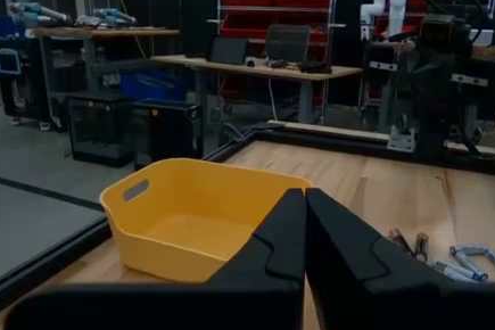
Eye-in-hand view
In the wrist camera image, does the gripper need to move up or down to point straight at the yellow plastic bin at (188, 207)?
Go down.
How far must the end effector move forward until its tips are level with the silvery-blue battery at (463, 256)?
0.251 meters along the approach axis.
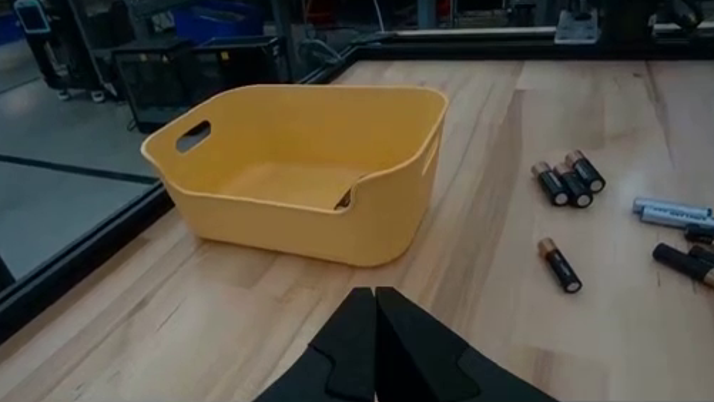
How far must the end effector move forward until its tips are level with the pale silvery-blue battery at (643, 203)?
0.206 meters along the approach axis.
